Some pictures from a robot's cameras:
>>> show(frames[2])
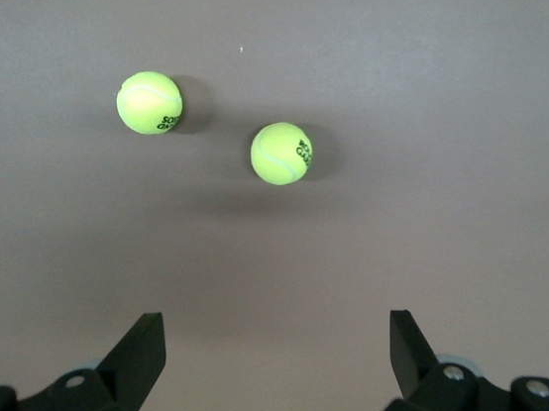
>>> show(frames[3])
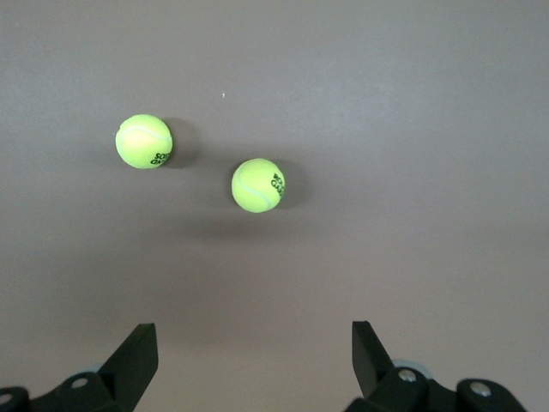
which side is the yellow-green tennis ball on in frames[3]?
left
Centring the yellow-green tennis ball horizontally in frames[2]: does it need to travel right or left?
right
